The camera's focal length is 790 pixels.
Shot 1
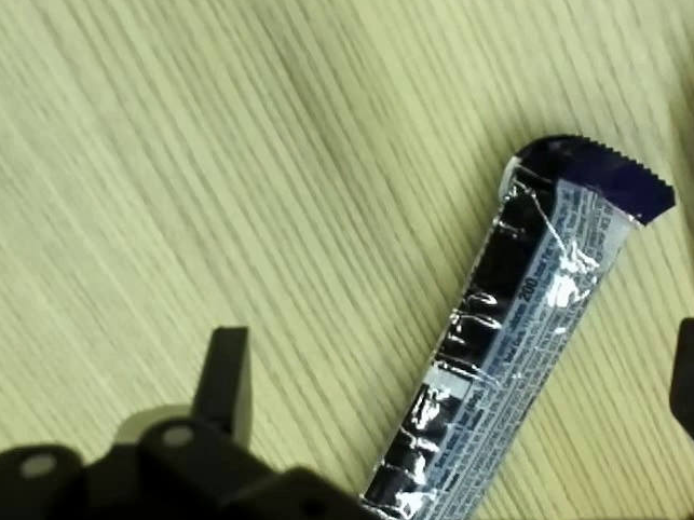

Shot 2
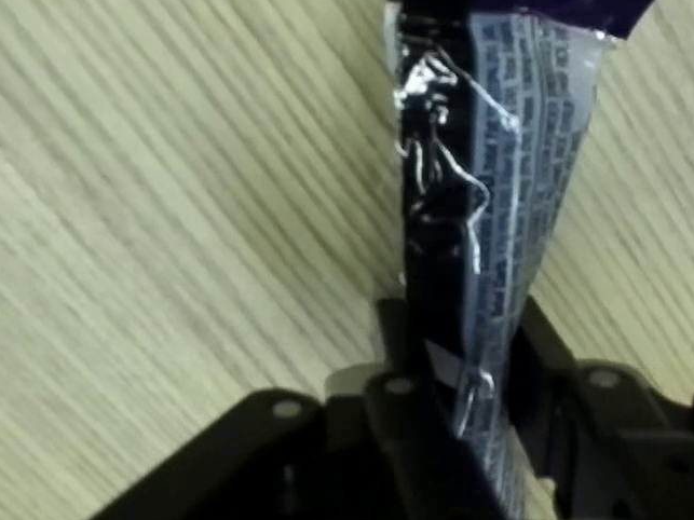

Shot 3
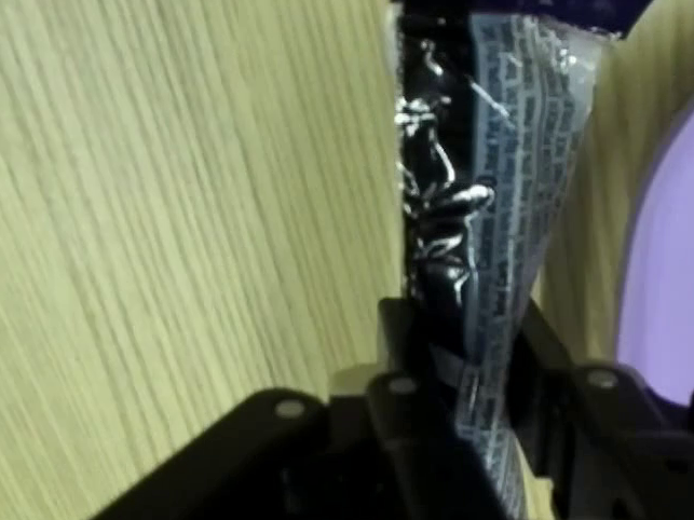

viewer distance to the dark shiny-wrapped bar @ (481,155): 13.8 cm.
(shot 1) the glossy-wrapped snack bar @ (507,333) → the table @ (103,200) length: 12.3 cm.
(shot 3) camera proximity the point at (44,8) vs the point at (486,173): The point at (486,173).
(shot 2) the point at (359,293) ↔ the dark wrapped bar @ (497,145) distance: 5.1 cm.
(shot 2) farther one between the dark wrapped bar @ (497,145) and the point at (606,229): The point at (606,229).
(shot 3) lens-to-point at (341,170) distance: 21.7 cm.
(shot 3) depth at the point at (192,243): 22.6 cm.
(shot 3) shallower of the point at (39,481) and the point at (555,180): The point at (555,180).
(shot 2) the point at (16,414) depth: 17.5 cm.
